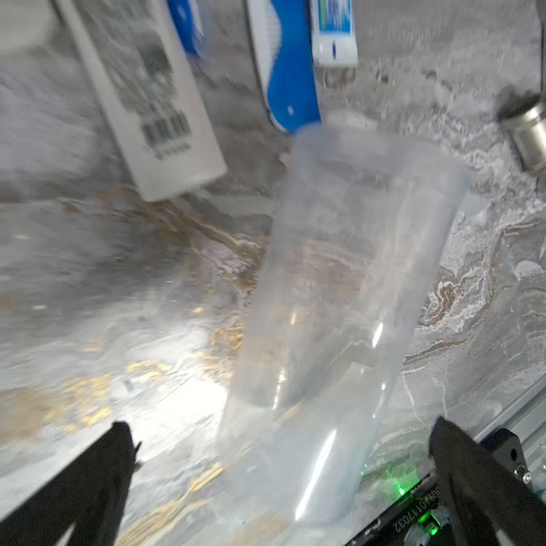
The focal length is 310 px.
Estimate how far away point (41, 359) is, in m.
0.145
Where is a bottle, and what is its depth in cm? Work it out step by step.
Location: (124, 32)
Opposite edges: (101, 104), (189, 68)
Span in the image = √((189 − 101)² + (104 − 68)²) = 95 px
Actual span ≈ 4.4 cm
Distance from the camera = focal length × actual span / span in the image = 310 × 4.4 / 95 = 14.4 cm
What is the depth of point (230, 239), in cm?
16.6
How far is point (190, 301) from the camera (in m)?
0.163
